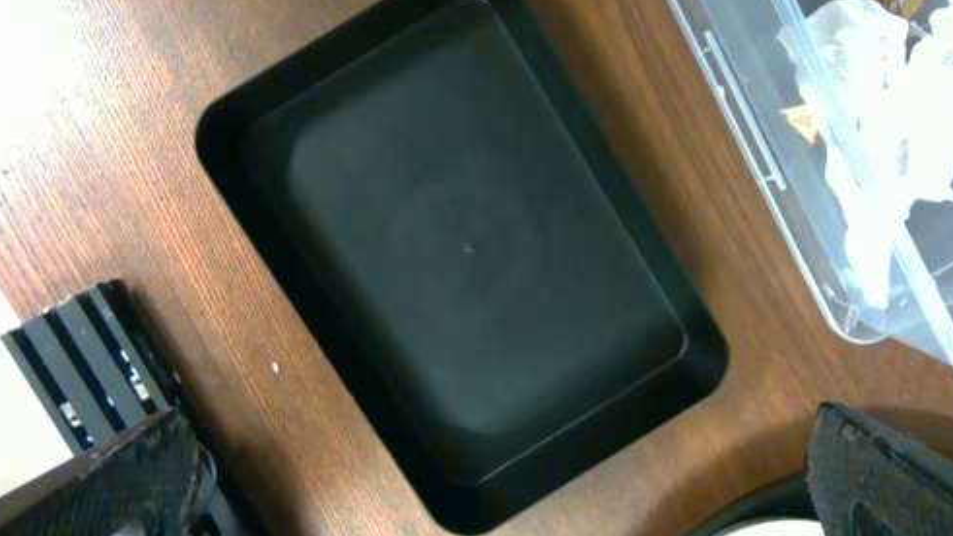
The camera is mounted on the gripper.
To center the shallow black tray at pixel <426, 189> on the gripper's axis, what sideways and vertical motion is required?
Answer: Left: 4.8 cm and down: 7.3 cm
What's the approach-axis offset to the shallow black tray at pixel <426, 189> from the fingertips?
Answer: 26.5 cm
